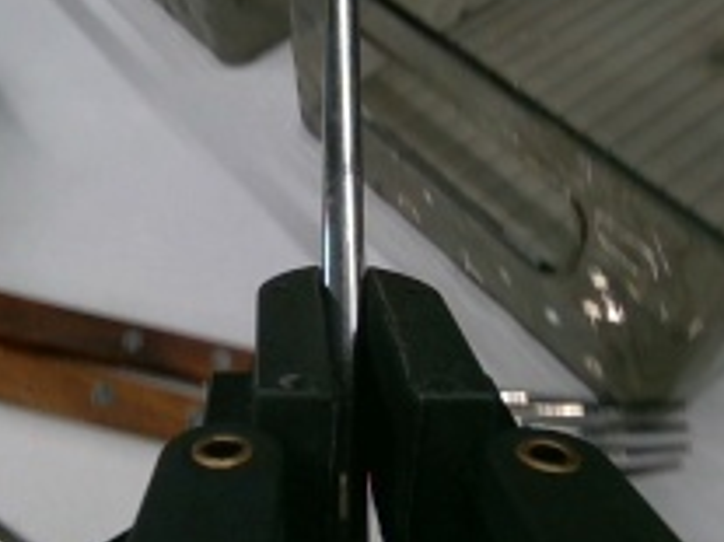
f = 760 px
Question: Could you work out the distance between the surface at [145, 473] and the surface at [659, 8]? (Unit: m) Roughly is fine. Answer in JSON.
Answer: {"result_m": 0.24}

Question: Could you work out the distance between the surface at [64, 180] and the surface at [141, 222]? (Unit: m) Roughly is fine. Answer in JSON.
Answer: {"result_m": 0.04}

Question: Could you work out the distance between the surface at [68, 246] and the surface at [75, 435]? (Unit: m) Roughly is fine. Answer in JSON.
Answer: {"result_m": 0.07}

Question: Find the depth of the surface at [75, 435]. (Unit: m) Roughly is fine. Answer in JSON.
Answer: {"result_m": 0.20}

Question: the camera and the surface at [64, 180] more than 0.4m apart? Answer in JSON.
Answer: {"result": false}

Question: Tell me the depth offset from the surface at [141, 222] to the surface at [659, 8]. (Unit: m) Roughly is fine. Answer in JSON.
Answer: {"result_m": 0.05}

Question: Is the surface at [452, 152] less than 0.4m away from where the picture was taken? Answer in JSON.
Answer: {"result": true}

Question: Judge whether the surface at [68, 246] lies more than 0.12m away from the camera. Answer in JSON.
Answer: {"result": true}

